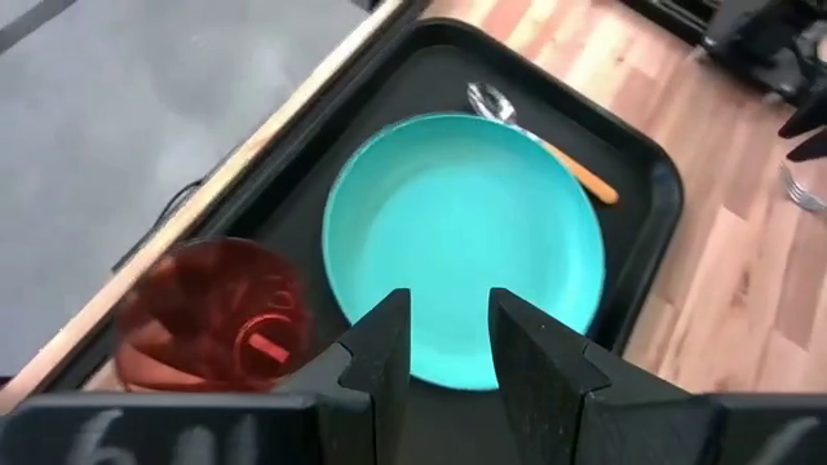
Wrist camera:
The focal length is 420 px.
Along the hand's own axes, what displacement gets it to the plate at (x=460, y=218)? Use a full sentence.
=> Using the gripper's own axes, the move from the fingertips to the plate at (x=460, y=218) is 0.03 meters to the right, 0.07 meters down and 0.29 meters forward.
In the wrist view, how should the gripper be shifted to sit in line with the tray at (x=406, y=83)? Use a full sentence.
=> Relative to where the gripper currently aims, the tray at (x=406, y=83) lies 0.02 meters to the left and 0.06 meters up.
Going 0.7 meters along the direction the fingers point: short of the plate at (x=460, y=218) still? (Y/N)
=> N
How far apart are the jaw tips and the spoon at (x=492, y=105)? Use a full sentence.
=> The spoon is located 0.37 meters from the end effector's fingertips.
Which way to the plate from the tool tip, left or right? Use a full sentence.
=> To reach the plate, the hand has to go right.
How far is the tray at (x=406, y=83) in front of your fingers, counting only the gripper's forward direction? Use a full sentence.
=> The forward offset of the tray at (x=406, y=83) from the gripper's fingertips along the gripper's pointing direction is 0.39 meters.
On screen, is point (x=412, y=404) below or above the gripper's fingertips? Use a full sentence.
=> Point (x=412, y=404) appears below the gripper's fingertips in the image.
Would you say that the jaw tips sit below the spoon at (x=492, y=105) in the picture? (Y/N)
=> Y.
